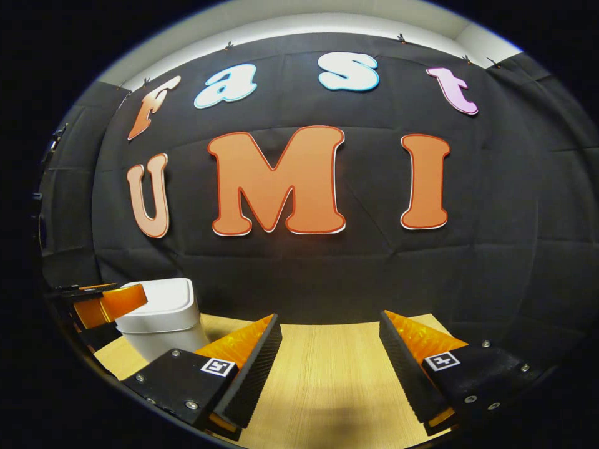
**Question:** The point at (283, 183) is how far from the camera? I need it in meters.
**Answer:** 0.487 m

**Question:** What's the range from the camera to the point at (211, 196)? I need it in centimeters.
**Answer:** 53.3 cm

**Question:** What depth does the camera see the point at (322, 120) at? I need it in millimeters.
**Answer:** 445 mm

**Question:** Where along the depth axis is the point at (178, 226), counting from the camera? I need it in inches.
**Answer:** 22.8 in

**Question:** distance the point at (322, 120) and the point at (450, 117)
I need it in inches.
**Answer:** 15.4 in

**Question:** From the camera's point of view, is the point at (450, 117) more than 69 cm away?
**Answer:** nope

